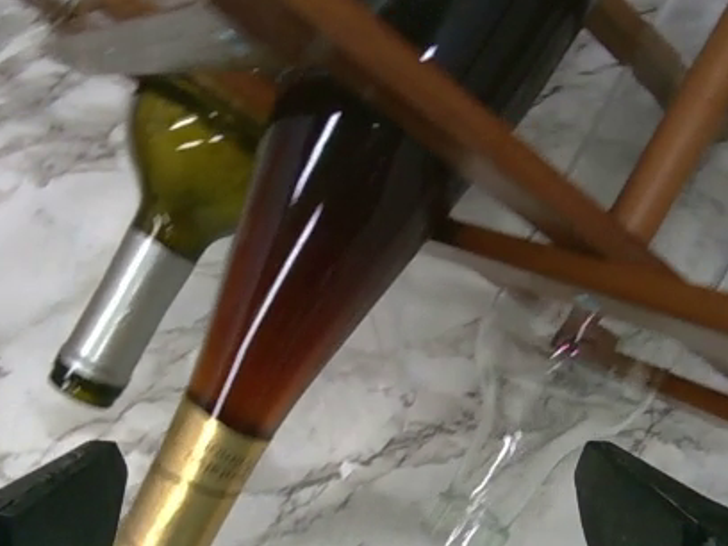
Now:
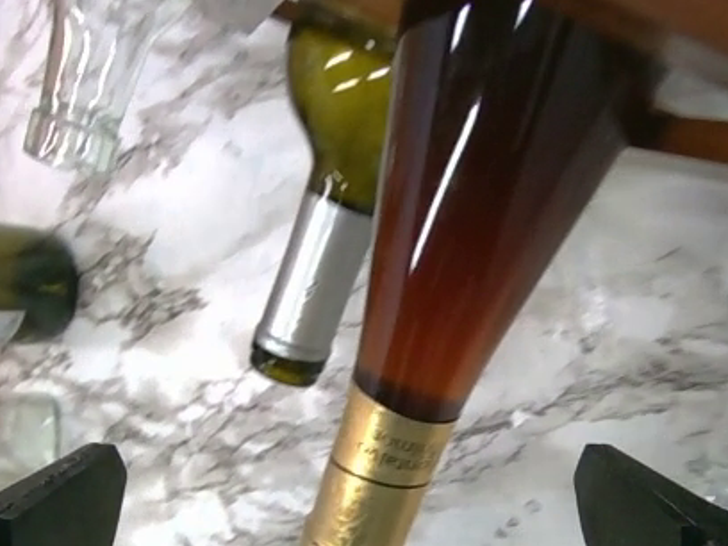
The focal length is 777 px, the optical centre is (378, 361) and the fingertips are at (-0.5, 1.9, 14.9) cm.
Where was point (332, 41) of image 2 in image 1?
[178, 106]
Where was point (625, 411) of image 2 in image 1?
[441, 456]
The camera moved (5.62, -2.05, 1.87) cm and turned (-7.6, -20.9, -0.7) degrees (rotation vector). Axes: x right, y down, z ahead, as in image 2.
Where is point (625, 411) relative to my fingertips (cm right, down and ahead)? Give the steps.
Match in image 1: (441, 456)
Lens distortion: small
With the camera's turn undone = (441, 456) rotated by (7.6, 20.9, 0.7) degrees = (747, 358)
Shift in x = 747 − 625 = 122 px
Pixels from centre = 747 − 378 = 369 px
Depth = (focal length × move right − pixels from centre × move ahead) / shift = (777 × 5.62 − 369 × 1.87) / 122 = (4366.74 − 690.03) / 122 = 3676.71 / 122 = 30.1 cm
Right of the camera = (x − centre x) × depth / focal length = (625 − 378) × 30.1 / 777 = 9.6 cm
Down from the camera = (y − centre y) × depth / focal length = (411 − 361) × 30.1 / 777 = 1.9 cm
Offset = (right, down, depth) − fingertips = (9.6, 1.9, 30.1) − (-0.5, 1.9, 14.9) = (10.1, 0.0, 15.2) cm
Would closing now pinch that exact spot? no
